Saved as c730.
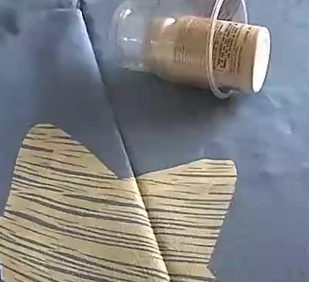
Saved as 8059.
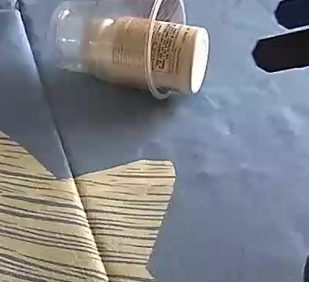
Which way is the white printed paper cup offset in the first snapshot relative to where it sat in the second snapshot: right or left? Right.
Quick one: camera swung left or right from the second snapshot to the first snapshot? Left.
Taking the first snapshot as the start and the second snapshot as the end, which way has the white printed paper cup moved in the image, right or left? Left.
